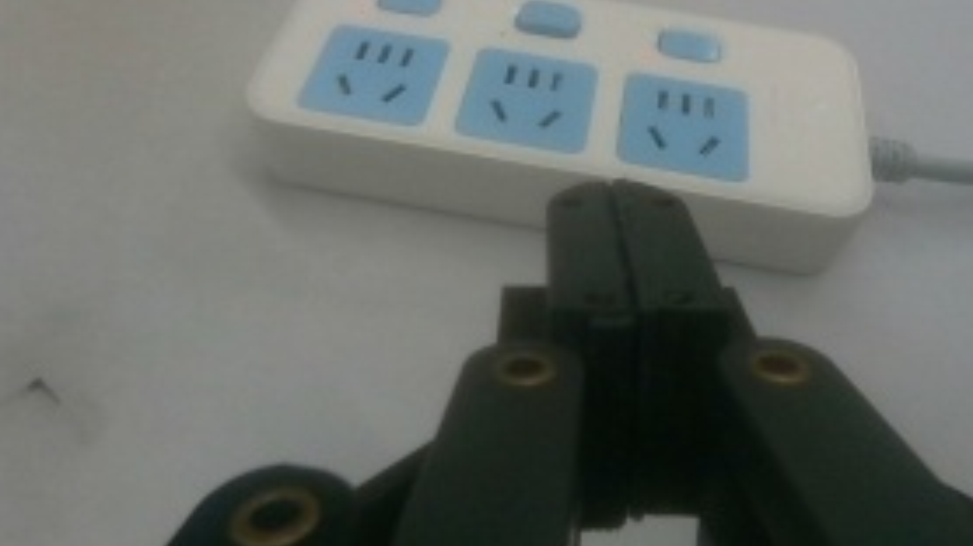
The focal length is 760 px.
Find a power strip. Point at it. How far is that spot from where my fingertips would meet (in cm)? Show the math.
Where the fingertips would meet: pixel (601, 236), depth ≈ 11.2 cm
Power strip: pixel (456, 96), depth ≈ 20.4 cm
Ahead = object depth − fingertip depth = 20.4 − 11.2 = 9.2 cm
Right of the fingertips ≈ -3.1 cm
Down from the fingertips ≈ -3.2 cm
Total distance = √(ahead² + right² + down²) = √(9.2² + (-3.1)² + (-3.2)²) = 10.2 cm
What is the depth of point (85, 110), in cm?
23.0
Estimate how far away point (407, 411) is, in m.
0.181
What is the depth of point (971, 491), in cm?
18.0
